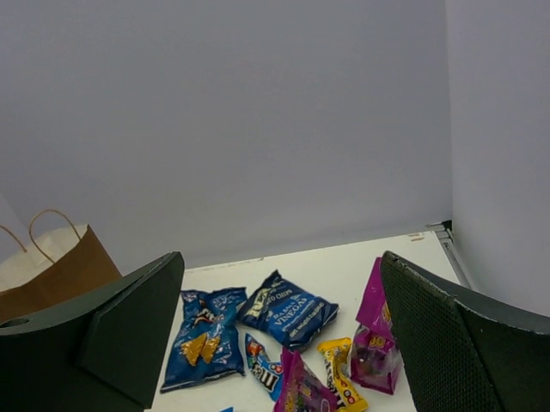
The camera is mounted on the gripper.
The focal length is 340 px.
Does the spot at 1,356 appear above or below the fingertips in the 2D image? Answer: below
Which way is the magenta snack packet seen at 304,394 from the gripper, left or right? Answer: right
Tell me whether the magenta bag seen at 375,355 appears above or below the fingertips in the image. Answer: below
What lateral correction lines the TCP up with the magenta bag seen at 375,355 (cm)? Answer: right 13.7 centimetres
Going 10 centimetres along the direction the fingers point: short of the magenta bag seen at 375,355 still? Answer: no
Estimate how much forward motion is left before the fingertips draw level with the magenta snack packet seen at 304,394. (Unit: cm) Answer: 1.6 centimetres
